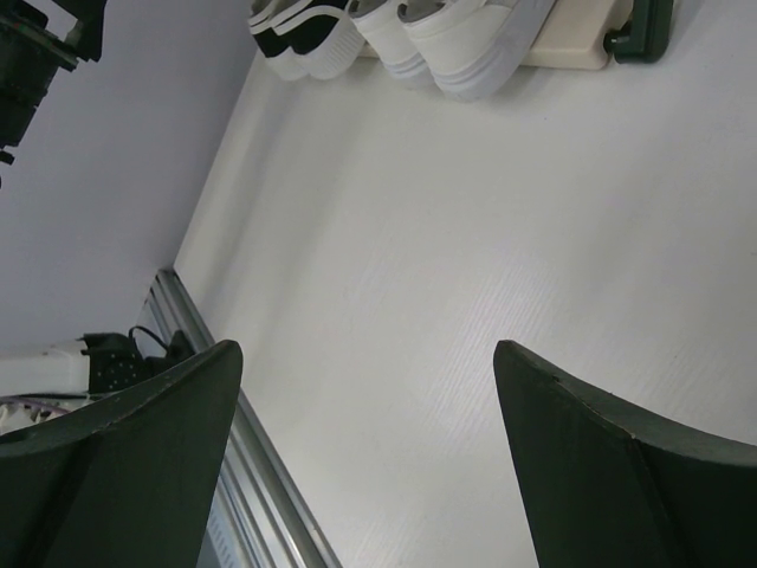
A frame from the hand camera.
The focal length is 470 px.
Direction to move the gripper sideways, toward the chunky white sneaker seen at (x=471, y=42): right.
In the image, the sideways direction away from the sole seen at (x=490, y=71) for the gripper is left.
